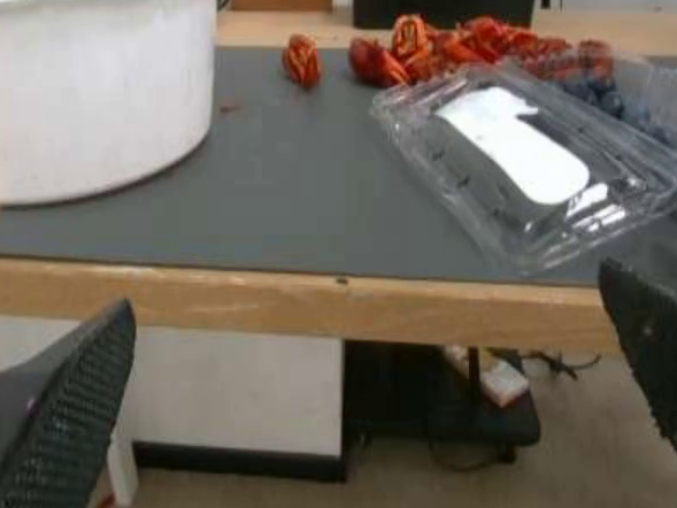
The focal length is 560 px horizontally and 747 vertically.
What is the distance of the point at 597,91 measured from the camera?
17.52 inches

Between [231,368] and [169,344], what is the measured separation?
0.13 m

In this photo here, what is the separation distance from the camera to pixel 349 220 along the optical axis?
31.5 centimetres

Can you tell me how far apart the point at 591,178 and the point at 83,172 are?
0.925 ft

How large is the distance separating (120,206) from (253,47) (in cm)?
33.7

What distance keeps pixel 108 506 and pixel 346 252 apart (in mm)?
1080

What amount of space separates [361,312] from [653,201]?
0.15m

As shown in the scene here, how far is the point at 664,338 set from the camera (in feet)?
0.33

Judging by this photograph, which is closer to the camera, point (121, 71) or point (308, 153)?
point (121, 71)

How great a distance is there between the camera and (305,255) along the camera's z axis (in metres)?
0.29

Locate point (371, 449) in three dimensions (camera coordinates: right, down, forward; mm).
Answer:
(75, 337, 1287)

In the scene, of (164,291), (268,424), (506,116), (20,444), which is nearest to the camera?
(20,444)

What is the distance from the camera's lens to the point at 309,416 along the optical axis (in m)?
1.17

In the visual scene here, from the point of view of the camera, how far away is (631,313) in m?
0.11

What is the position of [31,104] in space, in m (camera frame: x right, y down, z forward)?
(-0.165, -0.060, 0.291)

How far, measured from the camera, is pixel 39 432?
0.08 meters

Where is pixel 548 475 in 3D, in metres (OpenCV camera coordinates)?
(0.461, 0.364, 1.243)

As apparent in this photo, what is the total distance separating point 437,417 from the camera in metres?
1.25

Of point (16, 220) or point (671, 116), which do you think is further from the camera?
point (671, 116)

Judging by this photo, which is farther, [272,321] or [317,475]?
[317,475]

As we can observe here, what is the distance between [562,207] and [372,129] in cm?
17.2

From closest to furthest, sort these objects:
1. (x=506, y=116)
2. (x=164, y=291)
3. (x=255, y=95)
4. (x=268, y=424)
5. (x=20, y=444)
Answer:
1. (x=20, y=444)
2. (x=164, y=291)
3. (x=506, y=116)
4. (x=255, y=95)
5. (x=268, y=424)

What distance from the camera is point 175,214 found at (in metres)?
0.32
